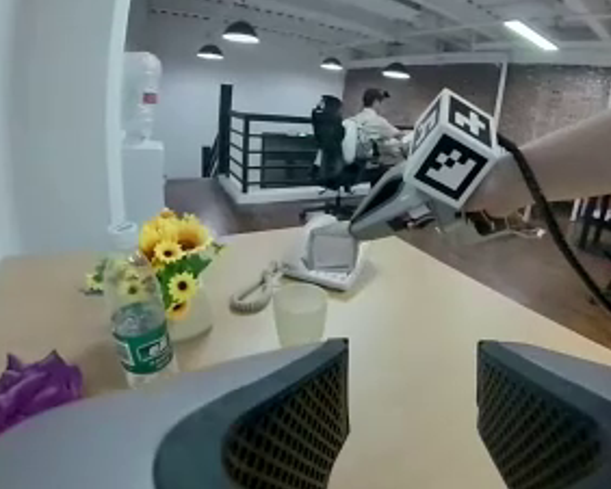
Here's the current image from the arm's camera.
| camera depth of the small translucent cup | 46.7 cm. |
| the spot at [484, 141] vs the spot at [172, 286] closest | The spot at [484, 141]. |
